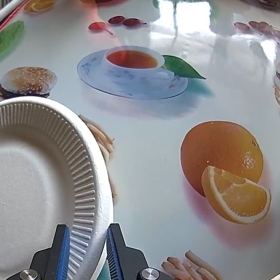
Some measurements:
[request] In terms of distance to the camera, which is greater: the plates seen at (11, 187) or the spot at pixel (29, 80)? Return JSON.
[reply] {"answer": "spot at pixel (29, 80)"}
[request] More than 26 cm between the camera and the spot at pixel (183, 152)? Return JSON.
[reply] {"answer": false}
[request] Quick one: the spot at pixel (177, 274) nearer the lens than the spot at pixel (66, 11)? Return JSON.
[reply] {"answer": true}
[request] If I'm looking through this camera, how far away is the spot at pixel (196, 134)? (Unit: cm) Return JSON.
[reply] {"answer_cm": 17.0}
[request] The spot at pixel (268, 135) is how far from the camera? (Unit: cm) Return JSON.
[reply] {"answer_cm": 16.4}
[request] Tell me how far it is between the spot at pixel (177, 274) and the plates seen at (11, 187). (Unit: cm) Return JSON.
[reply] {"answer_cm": 13.2}
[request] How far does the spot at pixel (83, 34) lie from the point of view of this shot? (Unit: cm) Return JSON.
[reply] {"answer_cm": 24.7}
